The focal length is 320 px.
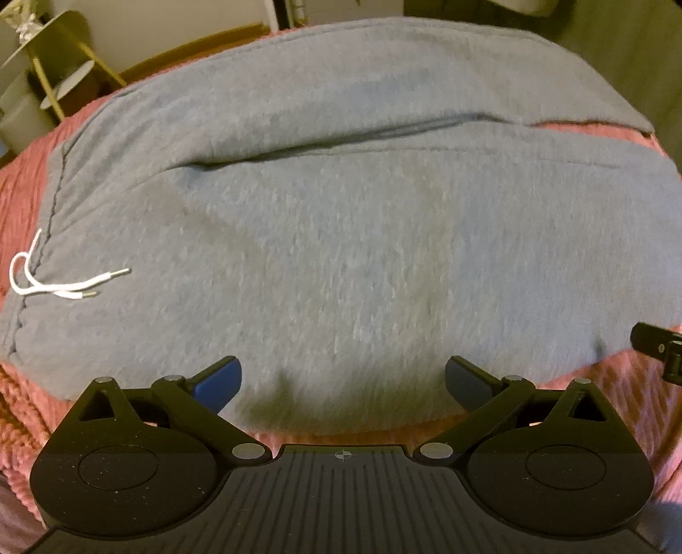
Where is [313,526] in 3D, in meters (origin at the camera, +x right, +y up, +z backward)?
(-0.005, -0.040, -0.042)

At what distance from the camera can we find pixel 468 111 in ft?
0.816

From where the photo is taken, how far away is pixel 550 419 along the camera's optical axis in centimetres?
6.4

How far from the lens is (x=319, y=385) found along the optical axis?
0.184 m

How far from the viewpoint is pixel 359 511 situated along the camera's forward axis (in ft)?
0.149

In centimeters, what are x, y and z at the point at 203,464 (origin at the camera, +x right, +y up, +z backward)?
(-2.9, -3.7, -5.3)

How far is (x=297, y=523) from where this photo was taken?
4.2 cm

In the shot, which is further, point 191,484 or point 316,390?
point 316,390

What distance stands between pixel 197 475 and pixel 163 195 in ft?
0.847

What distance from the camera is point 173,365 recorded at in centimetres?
18.8

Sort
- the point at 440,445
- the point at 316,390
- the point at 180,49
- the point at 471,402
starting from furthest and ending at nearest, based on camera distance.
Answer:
the point at 180,49 > the point at 316,390 > the point at 471,402 > the point at 440,445

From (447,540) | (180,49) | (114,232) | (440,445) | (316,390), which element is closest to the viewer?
(447,540)

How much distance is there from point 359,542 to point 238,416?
160mm

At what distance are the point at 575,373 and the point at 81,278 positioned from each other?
41.5 cm

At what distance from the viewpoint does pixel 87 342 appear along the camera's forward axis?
0.615ft

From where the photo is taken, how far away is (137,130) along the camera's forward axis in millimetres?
295

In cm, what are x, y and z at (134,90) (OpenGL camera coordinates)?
(-32.2, 29.3, -33.9)

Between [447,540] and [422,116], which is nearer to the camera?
[447,540]

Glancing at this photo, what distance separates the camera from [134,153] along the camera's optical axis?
275 mm

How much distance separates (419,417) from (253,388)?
10.3 cm

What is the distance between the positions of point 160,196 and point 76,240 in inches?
4.21

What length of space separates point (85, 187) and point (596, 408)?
1.441ft

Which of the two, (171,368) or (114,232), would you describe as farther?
(114,232)
